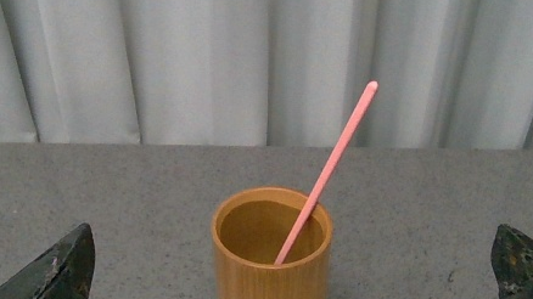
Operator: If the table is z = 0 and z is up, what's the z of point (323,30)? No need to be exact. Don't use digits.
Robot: one hundred fifty-four millimetres
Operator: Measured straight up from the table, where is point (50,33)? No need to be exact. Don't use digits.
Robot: one hundred sixty-two millimetres
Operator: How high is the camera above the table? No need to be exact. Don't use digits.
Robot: three hundred fifty-four millimetres
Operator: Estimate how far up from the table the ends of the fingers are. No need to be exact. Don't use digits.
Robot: two hundred eighty-three millimetres
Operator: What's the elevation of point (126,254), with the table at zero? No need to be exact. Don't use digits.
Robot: zero millimetres
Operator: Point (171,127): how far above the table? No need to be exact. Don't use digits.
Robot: nineteen millimetres
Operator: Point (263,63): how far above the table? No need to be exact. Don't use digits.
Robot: one hundred twelve millimetres
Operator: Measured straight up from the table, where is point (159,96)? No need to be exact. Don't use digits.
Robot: sixty-three millimetres
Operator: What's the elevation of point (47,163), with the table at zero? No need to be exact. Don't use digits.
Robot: zero millimetres
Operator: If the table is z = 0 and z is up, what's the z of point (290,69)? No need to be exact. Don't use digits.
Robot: ninety-four millimetres
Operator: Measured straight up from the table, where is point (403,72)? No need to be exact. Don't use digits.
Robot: ninety-one millimetres
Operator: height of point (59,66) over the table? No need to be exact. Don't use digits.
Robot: one hundred eighteen millimetres
